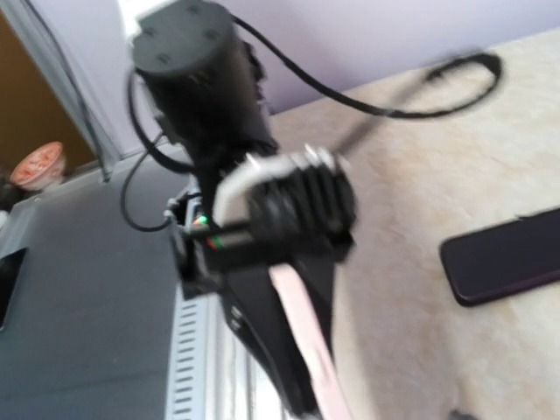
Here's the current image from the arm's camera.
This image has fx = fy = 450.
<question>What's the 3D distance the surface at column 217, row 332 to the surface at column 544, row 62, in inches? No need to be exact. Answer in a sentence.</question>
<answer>The Euclidean distance from the surface at column 217, row 332 to the surface at column 544, row 62 measures 23 inches.</answer>
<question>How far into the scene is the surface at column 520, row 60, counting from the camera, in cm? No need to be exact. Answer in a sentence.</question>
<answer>The surface at column 520, row 60 appears at a camera distance of 59 centimetres.</answer>
